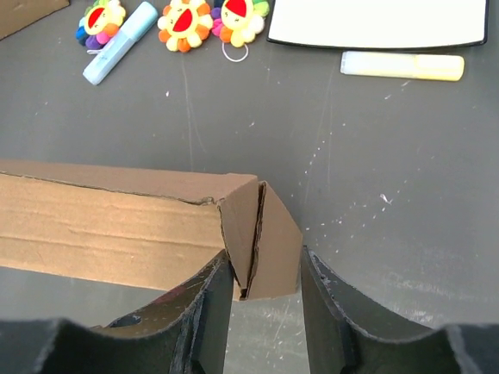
Question: If the orange-and-yellow flower toy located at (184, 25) stays put and the yellow marker located at (364, 64) is nudged sideways toward it, is the yellow marker located at (364, 64) nudged right or left?
a. left
b. right
Answer: a

Question: A hand reaching in from which edge of the photo is less likely to knock the blue marker located at (142, 19), left or right?
a. left
b. right
Answer: b

Question: If the image were spun a whole turn in its own plane, would the yellow marker located at (364, 64) lie to the left or right of the blue marker located at (142, 19)?
a. left
b. right
Answer: b

